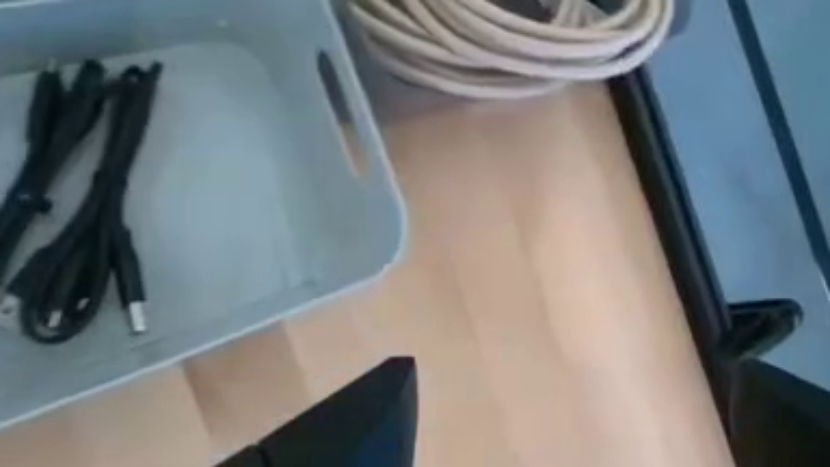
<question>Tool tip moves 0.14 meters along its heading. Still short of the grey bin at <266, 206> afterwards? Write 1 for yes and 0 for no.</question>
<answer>1</answer>
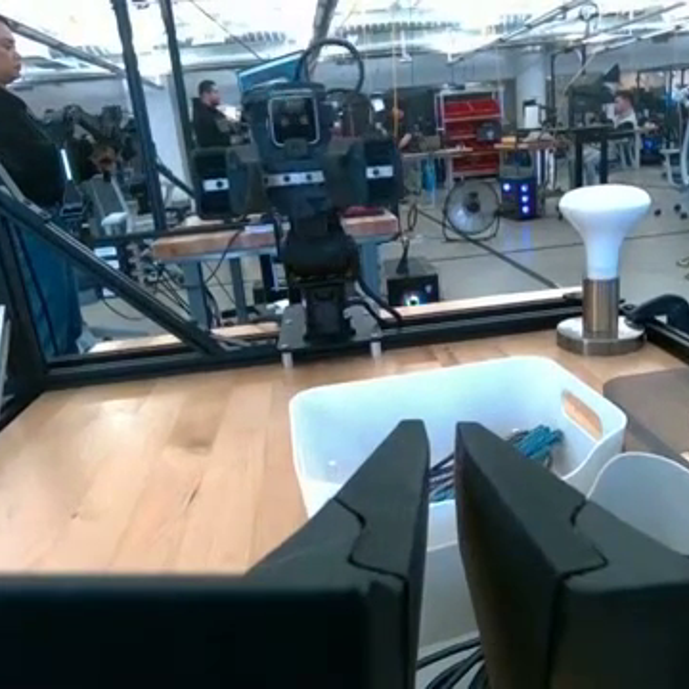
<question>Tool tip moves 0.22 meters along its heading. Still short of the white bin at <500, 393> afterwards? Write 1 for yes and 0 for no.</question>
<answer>1</answer>
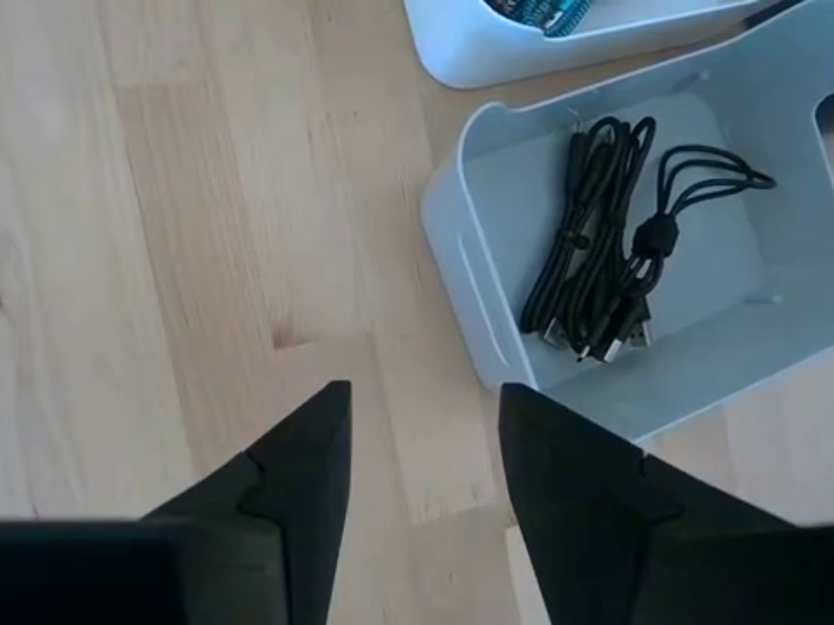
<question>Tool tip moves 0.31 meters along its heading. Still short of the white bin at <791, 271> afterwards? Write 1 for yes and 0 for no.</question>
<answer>0</answer>
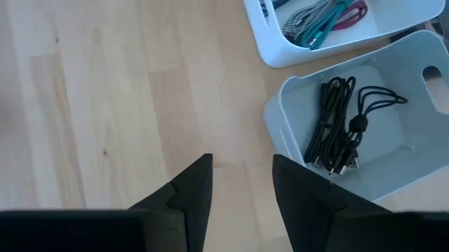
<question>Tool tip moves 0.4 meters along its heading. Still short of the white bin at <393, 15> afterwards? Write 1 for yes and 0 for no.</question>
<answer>0</answer>
